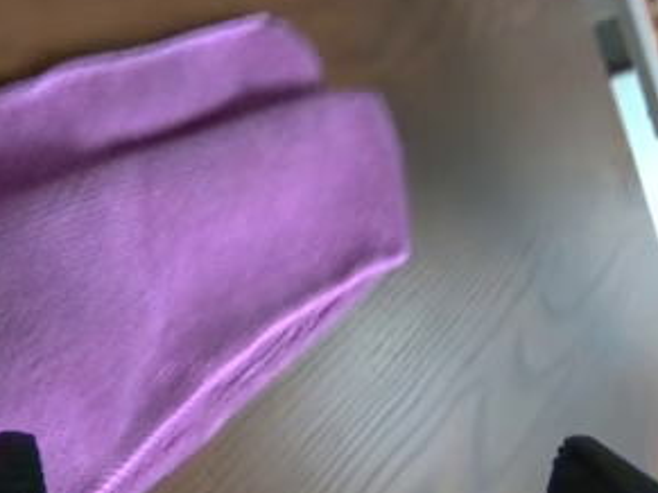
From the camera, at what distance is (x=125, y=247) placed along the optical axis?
0.662 ft

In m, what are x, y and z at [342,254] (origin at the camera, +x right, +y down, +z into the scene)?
(0.005, 0.003, 0.295)

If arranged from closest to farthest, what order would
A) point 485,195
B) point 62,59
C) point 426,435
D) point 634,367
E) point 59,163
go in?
point 59,163 < point 62,59 < point 426,435 < point 485,195 < point 634,367

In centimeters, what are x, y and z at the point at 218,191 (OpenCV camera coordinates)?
(-3.7, -1.8, 23.9)

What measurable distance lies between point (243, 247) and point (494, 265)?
25.2cm

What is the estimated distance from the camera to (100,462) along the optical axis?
18.3 cm

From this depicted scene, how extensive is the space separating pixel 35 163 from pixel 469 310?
0.287 meters

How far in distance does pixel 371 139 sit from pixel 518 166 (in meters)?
0.259

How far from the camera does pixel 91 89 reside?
0.222 meters

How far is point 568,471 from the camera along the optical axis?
93 millimetres

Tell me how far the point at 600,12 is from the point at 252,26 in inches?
38.06

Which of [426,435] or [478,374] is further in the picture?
[478,374]

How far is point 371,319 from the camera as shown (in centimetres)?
34.2

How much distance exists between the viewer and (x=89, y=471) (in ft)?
0.586

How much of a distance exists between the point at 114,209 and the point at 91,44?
6.9 cm

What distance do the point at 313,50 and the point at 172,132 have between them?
4.79 inches

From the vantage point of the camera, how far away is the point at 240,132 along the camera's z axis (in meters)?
0.255

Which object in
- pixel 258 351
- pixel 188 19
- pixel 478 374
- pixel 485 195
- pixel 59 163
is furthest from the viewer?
pixel 485 195

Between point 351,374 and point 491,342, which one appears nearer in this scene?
point 351,374

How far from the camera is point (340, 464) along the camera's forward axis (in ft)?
0.995

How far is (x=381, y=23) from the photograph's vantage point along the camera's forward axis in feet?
1.324

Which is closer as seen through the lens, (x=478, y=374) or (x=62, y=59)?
(x=62, y=59)

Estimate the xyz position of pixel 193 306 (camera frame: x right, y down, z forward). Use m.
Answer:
(-0.043, 0.019, 0.233)
